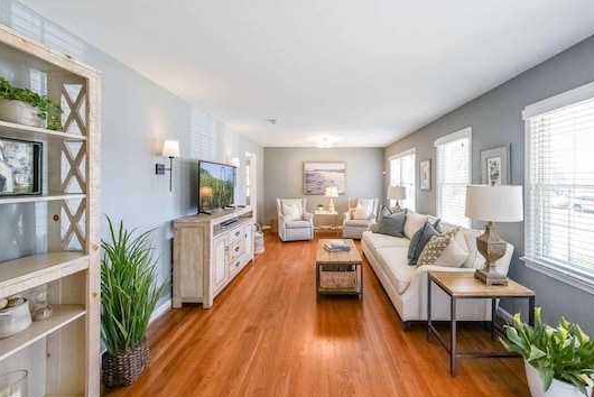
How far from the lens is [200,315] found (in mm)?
3015

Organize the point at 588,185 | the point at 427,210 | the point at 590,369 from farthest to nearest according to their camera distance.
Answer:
the point at 427,210 → the point at 588,185 → the point at 590,369

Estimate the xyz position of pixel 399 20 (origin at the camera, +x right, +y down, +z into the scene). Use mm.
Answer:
(640, -1103, 1597)

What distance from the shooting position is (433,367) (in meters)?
2.04

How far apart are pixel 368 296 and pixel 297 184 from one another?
188 inches

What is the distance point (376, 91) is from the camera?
2923mm

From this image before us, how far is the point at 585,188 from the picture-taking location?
1797 millimetres

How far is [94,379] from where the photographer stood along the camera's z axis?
179 cm

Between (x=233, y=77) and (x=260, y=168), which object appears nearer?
(x=233, y=77)

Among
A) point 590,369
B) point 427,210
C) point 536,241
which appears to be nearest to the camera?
point 590,369

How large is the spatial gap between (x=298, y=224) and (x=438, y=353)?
429cm

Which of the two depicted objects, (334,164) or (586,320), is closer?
(586,320)

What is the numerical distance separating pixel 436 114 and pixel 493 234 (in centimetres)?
252

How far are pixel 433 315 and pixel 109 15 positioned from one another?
3339 mm

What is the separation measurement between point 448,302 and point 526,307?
0.71 meters

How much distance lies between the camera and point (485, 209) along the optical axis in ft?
6.42

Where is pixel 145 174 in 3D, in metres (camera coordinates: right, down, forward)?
(-1.46, -0.25, 2.82)

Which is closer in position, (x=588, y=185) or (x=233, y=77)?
(x=588, y=185)

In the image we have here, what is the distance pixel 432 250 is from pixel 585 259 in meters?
1.10

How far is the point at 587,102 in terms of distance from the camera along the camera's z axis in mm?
1743

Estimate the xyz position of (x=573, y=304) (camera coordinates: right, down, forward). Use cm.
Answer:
(206, 78, 191)

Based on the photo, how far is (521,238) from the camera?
246 centimetres

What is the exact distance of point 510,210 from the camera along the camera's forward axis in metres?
1.89
